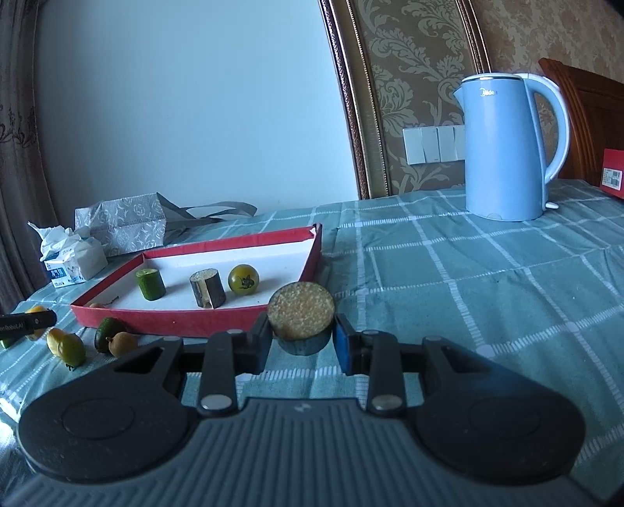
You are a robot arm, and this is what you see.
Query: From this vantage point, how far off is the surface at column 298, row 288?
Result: That's 0.141 metres.
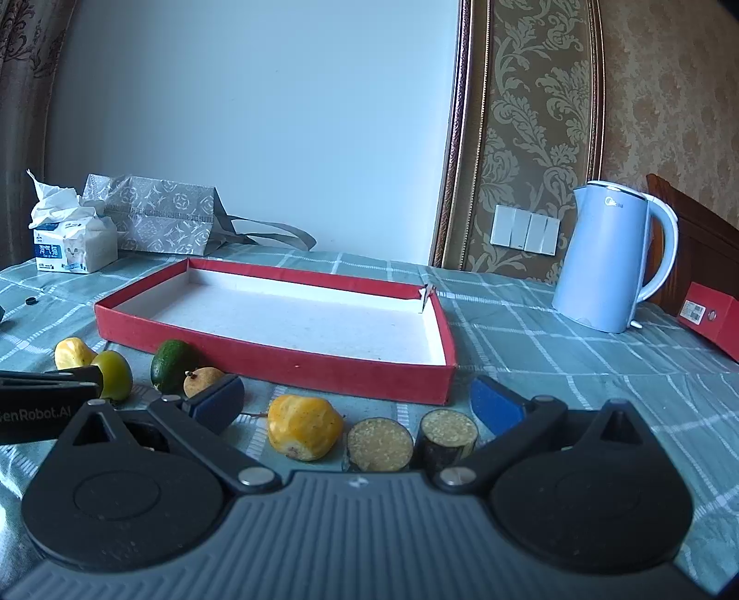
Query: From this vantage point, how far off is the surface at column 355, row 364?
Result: That's 0.234 metres.
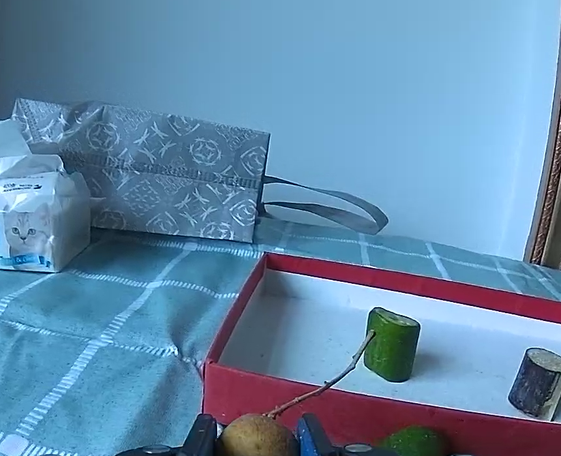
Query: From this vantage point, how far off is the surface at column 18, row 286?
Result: That's 0.352 metres.
